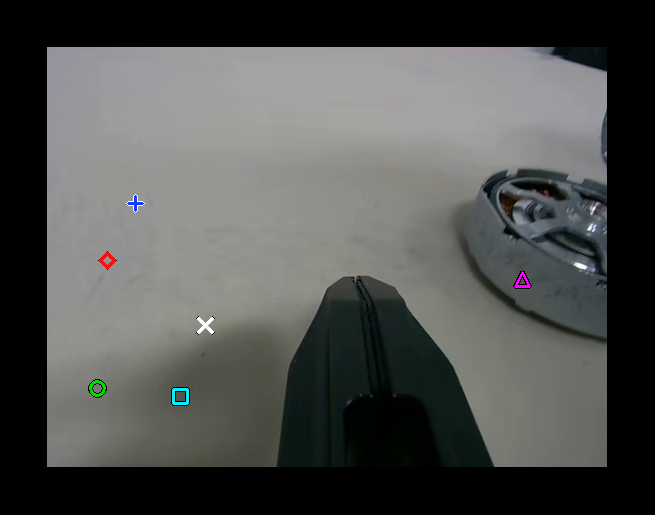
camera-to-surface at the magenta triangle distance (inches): 5
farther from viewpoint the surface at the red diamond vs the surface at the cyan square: surface at the red diamond
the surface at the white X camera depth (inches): 5
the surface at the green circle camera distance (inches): 4
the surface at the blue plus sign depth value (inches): 6
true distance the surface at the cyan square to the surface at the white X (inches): 1
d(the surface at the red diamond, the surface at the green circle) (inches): 2
